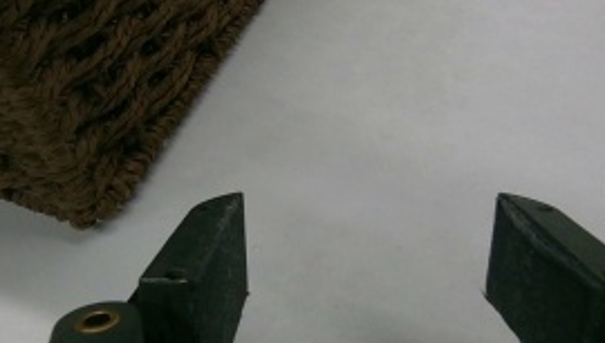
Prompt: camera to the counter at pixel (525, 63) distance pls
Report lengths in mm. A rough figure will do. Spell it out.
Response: two hundred twenty-two millimetres

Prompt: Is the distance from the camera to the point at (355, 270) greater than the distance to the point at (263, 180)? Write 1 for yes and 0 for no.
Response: 0

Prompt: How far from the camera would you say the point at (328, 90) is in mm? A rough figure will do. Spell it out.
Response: two hundred nine millimetres

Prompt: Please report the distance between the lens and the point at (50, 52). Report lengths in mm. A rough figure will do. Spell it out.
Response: one hundred twenty-six millimetres

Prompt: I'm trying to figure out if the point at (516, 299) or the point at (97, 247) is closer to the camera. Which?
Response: the point at (516, 299)

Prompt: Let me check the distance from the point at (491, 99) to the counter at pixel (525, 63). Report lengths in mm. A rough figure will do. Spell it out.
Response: thirty-three millimetres

